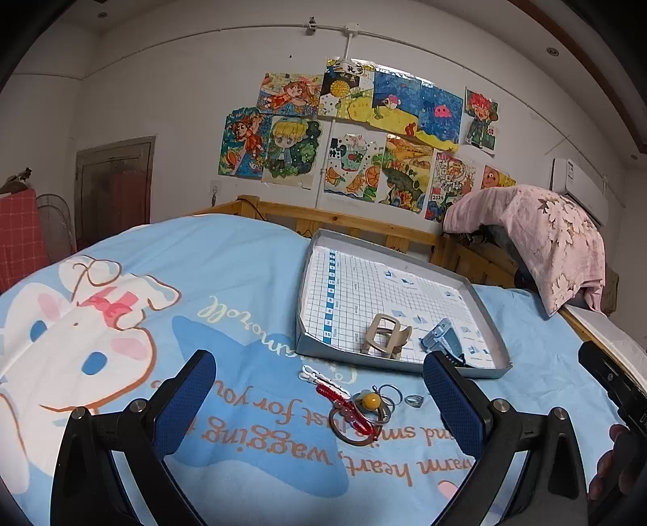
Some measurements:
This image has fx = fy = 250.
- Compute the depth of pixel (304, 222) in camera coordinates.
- Around 1.203 meters.
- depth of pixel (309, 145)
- The camera is 1.089 meters from pixel (309, 145).
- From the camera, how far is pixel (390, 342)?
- Depth: 0.288 meters.
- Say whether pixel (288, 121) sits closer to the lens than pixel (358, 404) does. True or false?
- false
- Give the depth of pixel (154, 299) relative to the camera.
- Somewhere near 0.232 meters.
